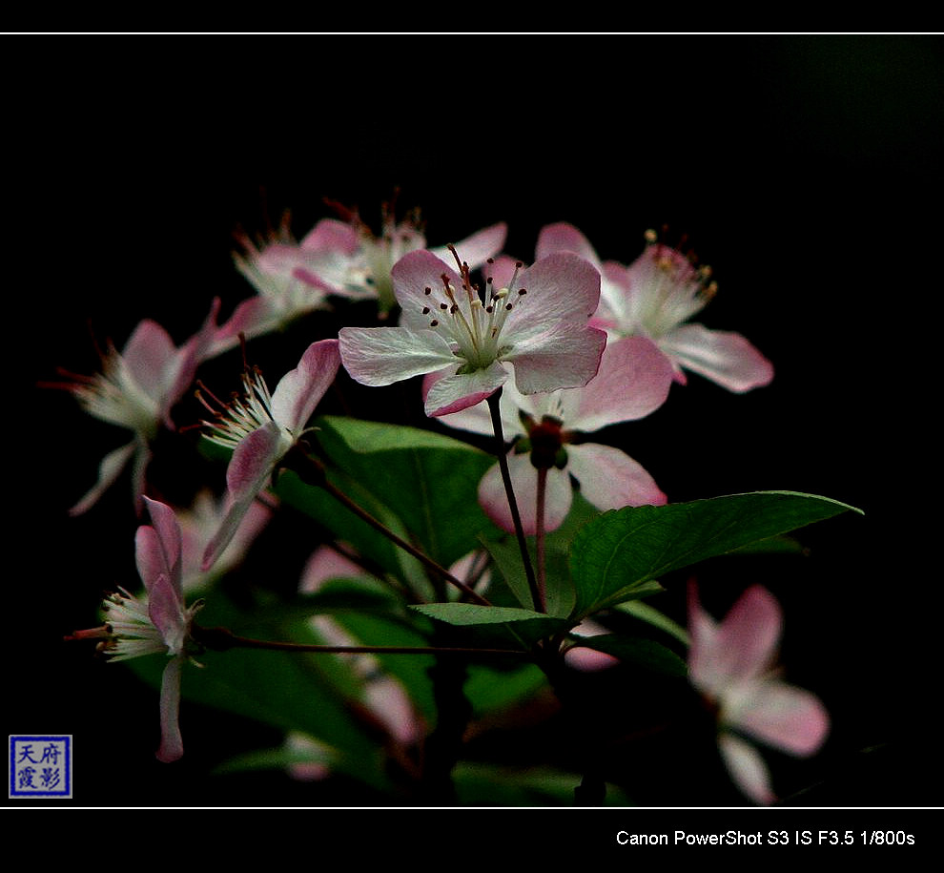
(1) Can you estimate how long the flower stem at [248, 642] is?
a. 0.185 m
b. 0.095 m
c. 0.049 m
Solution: c. 0.049 m
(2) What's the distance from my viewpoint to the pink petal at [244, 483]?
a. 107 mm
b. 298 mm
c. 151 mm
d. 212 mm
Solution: d. 212 mm
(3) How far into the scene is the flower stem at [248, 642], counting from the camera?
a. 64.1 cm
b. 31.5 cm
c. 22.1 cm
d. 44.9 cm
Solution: c. 22.1 cm
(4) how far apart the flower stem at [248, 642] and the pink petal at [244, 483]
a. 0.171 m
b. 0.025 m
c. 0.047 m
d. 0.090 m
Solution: b. 0.025 m
